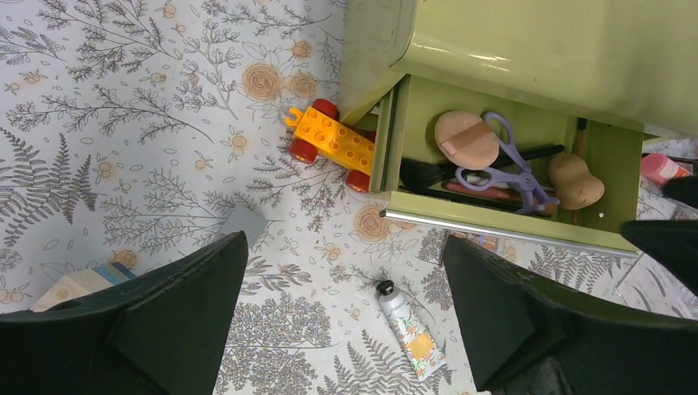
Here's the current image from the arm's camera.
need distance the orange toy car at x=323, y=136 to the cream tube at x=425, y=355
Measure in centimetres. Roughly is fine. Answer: Best guess: 25 cm.
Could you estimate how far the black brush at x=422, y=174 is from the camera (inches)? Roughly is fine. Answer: 12 in.
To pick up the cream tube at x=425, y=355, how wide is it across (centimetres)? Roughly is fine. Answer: Approximately 3 cm.
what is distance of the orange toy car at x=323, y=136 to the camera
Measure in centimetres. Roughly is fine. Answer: Looks like 34 cm.
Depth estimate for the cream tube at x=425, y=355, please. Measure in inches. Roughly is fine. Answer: It's roughly 15 in from the lens.
